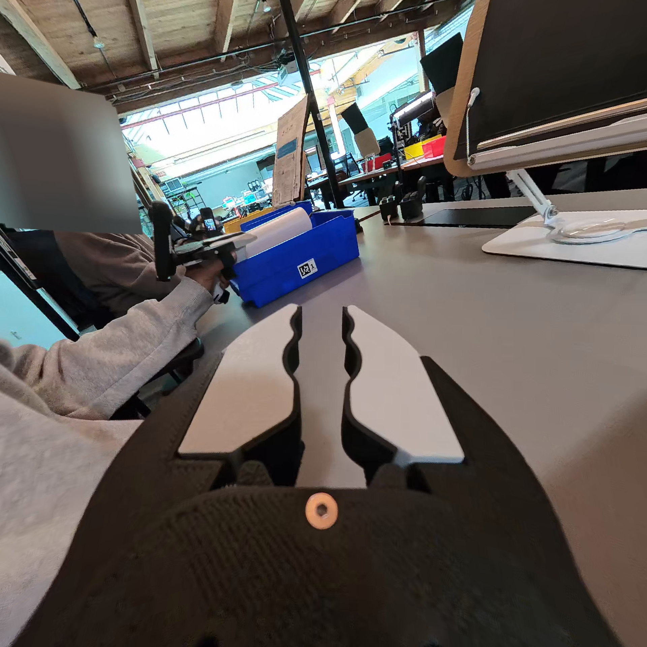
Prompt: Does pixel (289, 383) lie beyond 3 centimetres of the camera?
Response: Yes

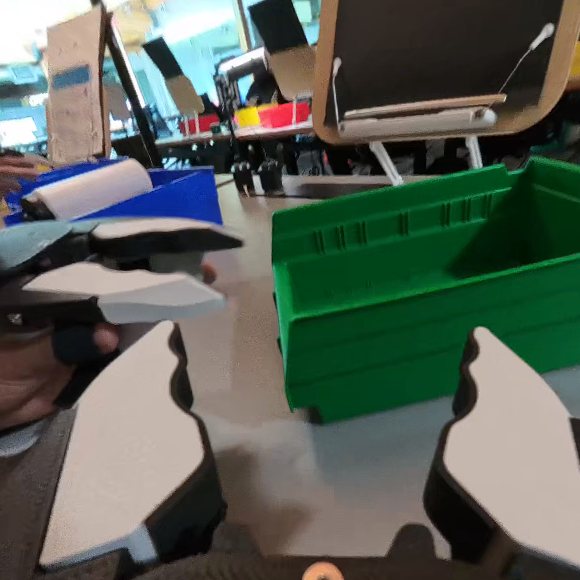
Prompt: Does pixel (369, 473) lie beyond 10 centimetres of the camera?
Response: Yes

